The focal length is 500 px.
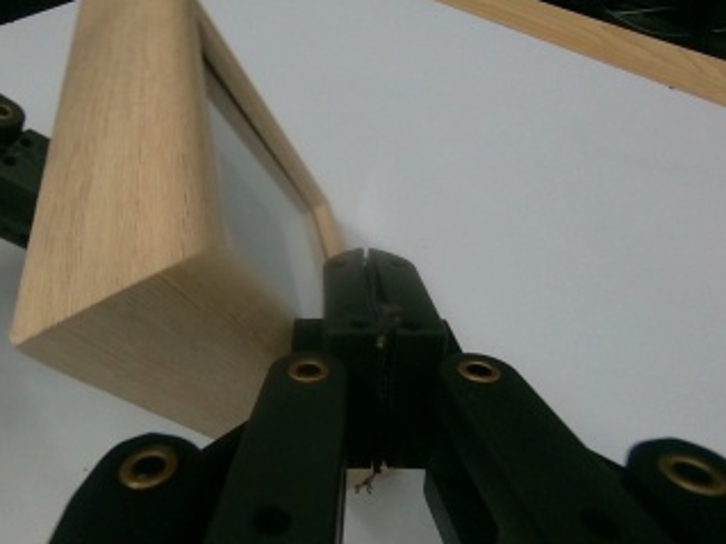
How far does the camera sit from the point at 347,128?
0.922ft

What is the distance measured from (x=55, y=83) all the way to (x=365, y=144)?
0.215m

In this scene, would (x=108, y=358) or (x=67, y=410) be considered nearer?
(x=108, y=358)

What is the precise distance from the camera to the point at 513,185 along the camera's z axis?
25.3 centimetres

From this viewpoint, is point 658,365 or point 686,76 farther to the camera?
point 686,76

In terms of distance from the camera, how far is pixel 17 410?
17.0 cm

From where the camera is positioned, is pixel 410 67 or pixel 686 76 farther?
pixel 686 76

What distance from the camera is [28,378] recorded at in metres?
0.178

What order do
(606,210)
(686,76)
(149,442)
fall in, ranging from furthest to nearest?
(686,76)
(606,210)
(149,442)

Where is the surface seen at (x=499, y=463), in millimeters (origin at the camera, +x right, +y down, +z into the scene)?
(15, 21, 56)

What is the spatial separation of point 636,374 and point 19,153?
21.1 cm

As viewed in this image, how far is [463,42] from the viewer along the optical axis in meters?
0.344

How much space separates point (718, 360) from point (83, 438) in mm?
232

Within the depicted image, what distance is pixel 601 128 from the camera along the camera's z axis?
0.284 metres

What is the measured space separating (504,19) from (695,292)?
285 millimetres

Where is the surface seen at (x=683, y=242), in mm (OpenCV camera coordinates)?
(141, -13, 232)

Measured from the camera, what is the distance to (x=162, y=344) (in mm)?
69

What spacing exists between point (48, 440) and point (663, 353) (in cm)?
22.7

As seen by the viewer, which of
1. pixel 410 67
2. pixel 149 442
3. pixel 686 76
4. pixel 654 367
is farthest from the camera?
pixel 686 76

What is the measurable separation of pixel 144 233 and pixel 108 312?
0.011 m

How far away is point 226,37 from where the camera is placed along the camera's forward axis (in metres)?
0.346

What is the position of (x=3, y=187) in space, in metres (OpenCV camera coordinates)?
(-0.090, -0.021, 0.115)

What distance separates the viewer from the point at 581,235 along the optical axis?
0.233 meters
